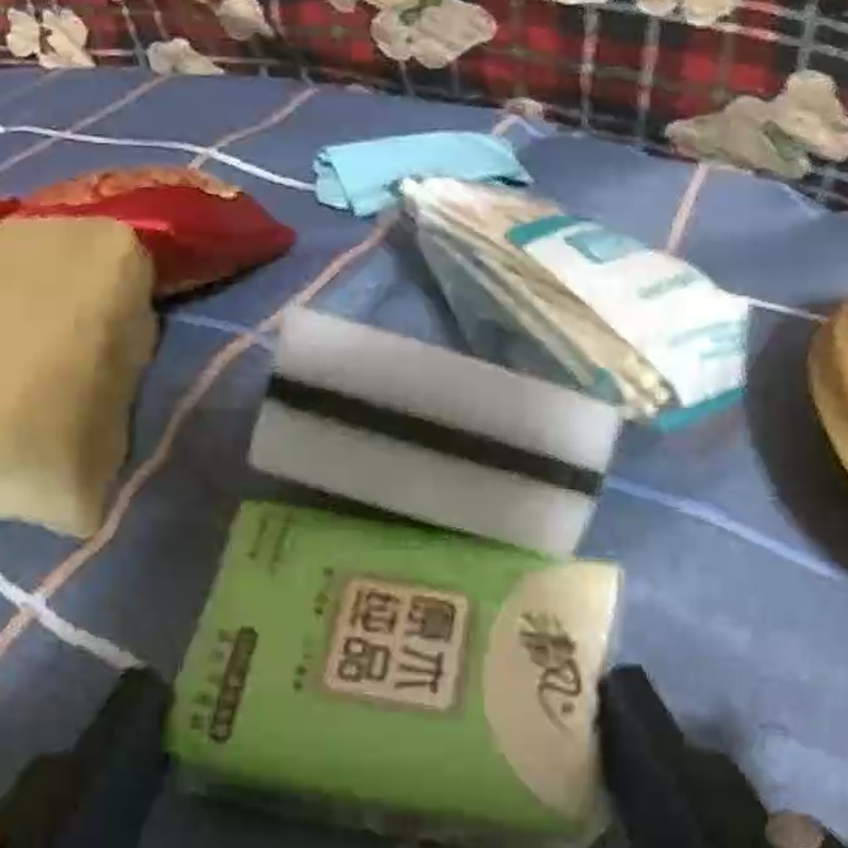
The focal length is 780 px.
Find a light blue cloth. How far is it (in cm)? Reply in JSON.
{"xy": [356, 180], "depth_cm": 25.3}
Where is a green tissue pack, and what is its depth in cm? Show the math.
Position in the image: (392, 678)
Endpoints: (194, 637), (595, 717)
Size in the image = √((595 - 194)² + (717 - 637)²) = 409 px
Physical size ≈ 6.3 cm
Distance from the camera = focal length × physical size / size in the image = 780 × 6.3 / 409 = 12.0 cm
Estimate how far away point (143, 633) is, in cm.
14.8
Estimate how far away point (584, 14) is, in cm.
25.4
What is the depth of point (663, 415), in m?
0.134
